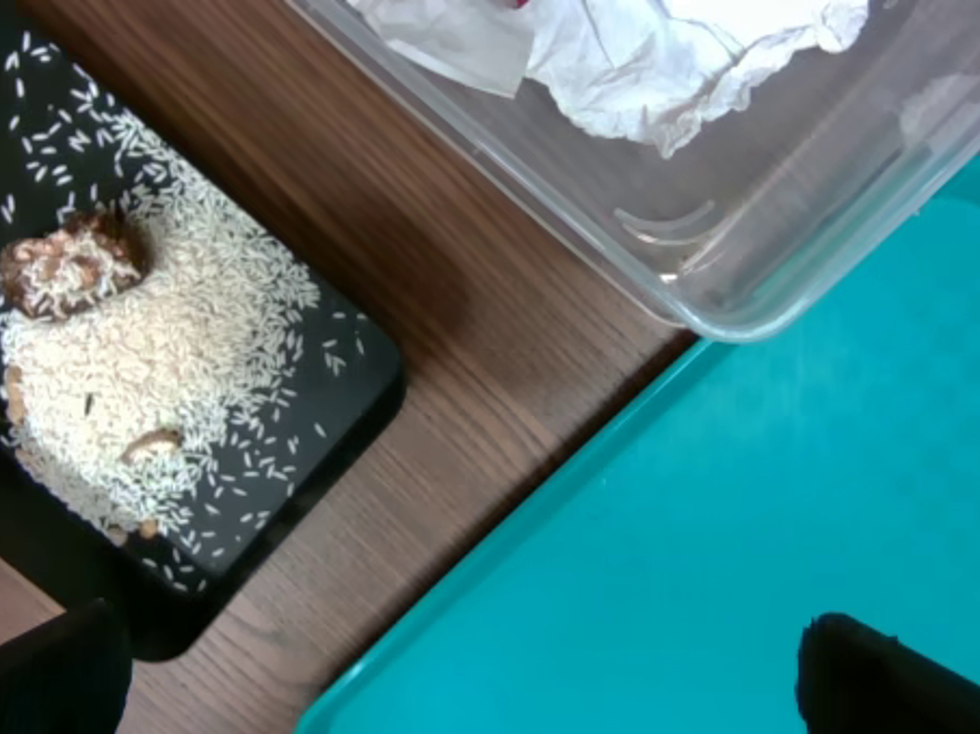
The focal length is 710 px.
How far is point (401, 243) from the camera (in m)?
0.301
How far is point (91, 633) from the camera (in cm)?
8.6
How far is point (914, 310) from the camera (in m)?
0.287
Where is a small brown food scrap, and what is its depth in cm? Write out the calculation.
Position in the image: (68, 269)
Edges: (5, 296), (137, 236)
Apparent size = sqrt((137 - 5)^2 + (296 - 236)^2) = 145 px
Physical size ≈ 6.2 cm
Depth = focal length * physical size / apparent size = 710 * 6.2 / 145 = 30.4 cm
